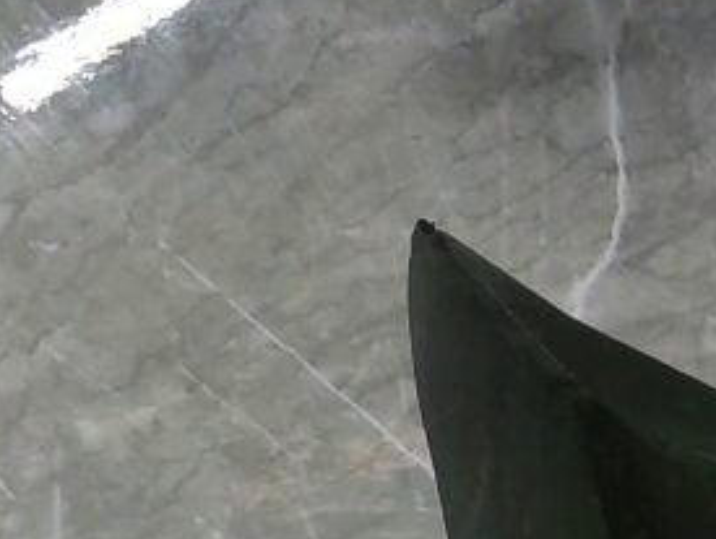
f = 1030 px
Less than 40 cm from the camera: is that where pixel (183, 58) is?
Yes
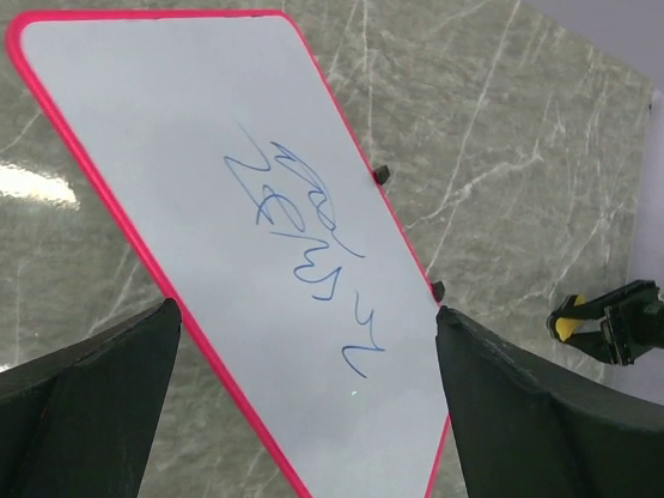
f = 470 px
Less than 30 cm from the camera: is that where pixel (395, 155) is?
No
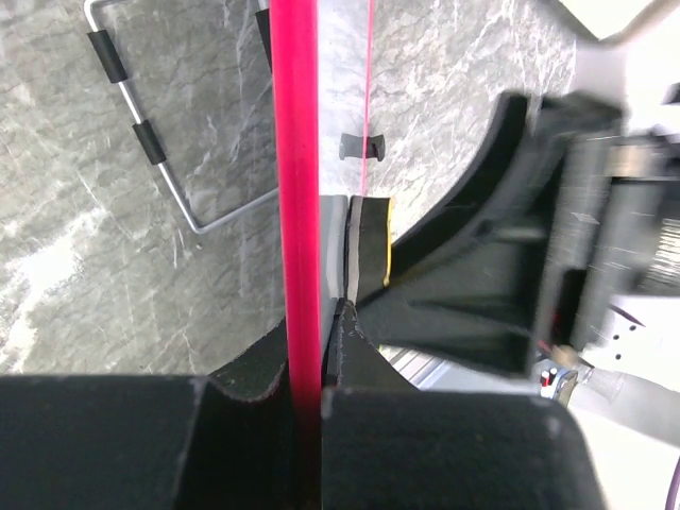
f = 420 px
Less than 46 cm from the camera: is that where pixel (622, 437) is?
No
